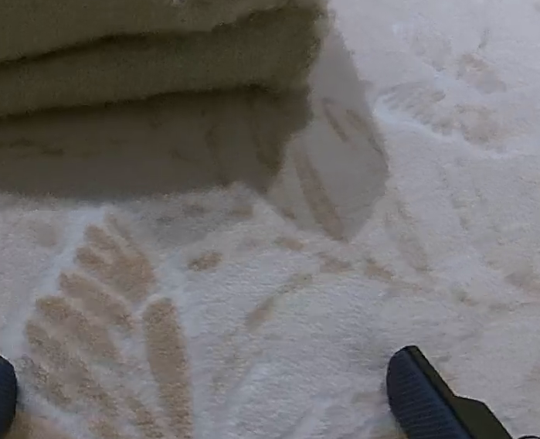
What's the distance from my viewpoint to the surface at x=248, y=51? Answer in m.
roughly 0.149 meters
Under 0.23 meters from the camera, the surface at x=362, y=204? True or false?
true
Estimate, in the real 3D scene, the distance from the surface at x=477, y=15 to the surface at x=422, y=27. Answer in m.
roughly 0.047 meters
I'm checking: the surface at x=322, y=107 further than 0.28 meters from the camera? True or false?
false
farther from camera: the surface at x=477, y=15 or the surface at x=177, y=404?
the surface at x=477, y=15
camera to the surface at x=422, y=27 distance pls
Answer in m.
roughly 0.209 meters
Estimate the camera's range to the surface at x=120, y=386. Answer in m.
roughly 0.115 meters
